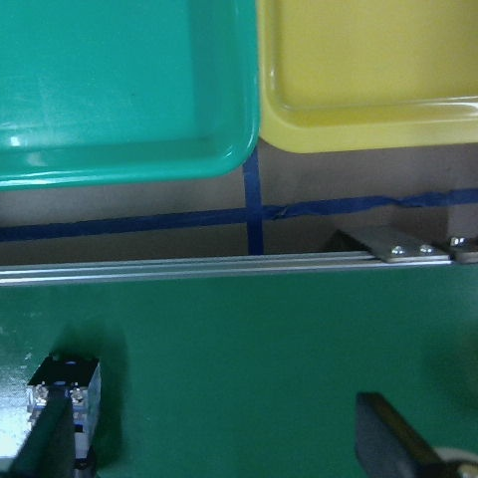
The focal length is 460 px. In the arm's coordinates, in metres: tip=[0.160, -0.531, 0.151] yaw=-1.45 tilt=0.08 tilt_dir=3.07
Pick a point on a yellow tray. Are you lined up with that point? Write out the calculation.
Yellow tray: at (359, 74)
Where the gripper would land: (202, 317)
Gap right in the image ≈ 0.096 m
Gap up in the image ≈ 0.127 m
Image right, in the arm's axes = (cos(yaw), sin(yaw)) = (cos(-1.45), sin(-1.45)) = (0.121, -0.993)
Image up, in the arm's axes = (-sin(yaw), cos(yaw)) = (0.993, 0.121)
Move = gap right * image right + gap up * image up = 0.096 * (0.121, -0.993) + 0.127 * (0.993, 0.121) = (0.138, -0.080) m
New position = tip + move = (0.160, -0.531) + (0.138, -0.080) = (0.298, -0.611) m
Distance to move = sqrt(0.138^2 + (-0.080)^2) = 0.160 m
Lined up (within 0.02 m)? 0.160 >= 0.02, so no
